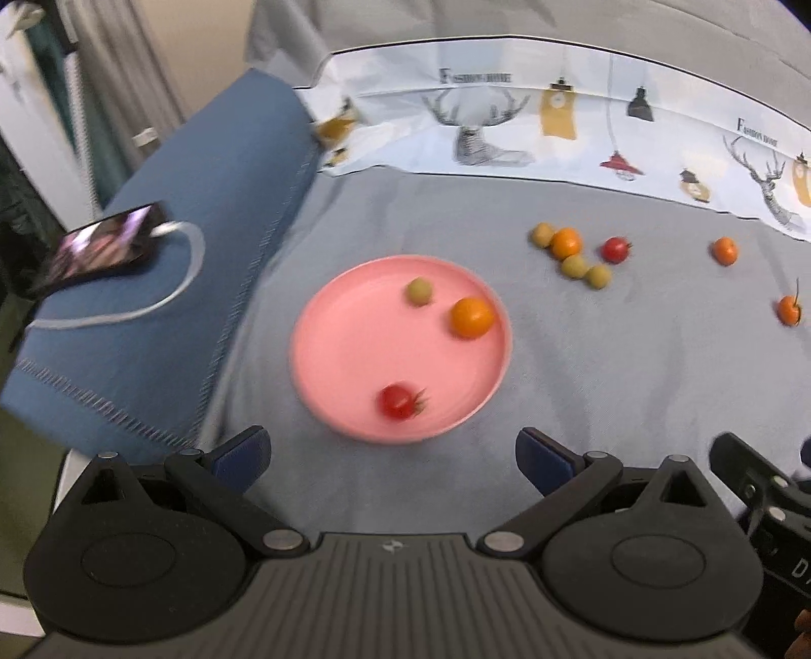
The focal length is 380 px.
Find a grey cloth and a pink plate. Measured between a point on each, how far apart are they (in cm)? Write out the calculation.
Grey cloth: pixel (583, 365), depth ≈ 33.2 cm
Pink plate: pixel (350, 345), depth ≈ 37.1 cm
Difference across the image ≈ 22.7 cm
Depth difference = 37.1 − 33.2 = 3.9 cm
Straight-line distance = √(difference across the image² + depth difference²) = √(22.7² + 3.9²) = 23.0 cm
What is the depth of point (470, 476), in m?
0.296
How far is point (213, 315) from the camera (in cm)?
33.2
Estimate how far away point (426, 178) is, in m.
0.511
